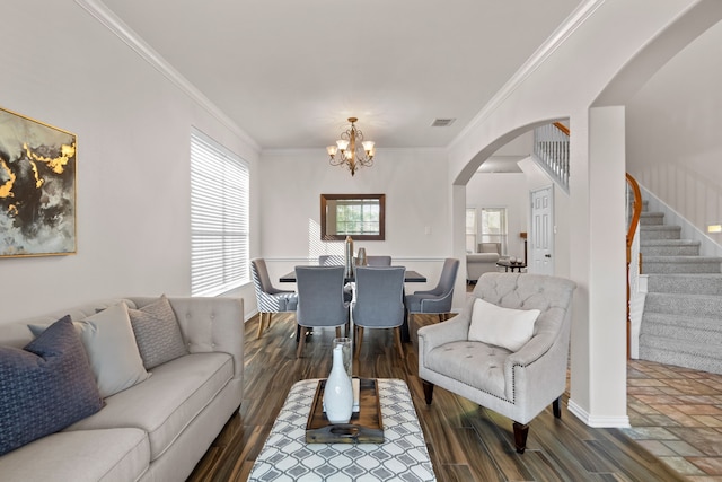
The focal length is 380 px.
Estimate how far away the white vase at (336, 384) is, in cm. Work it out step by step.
Opposite edges: (338, 344), (338, 424)
Actual size: about 33.3 cm
Size in the image = 424 - 344 = 80 px
Depth = focal length * actual size / size in the image = 380 * 33.3 / 80 = 158.2 cm
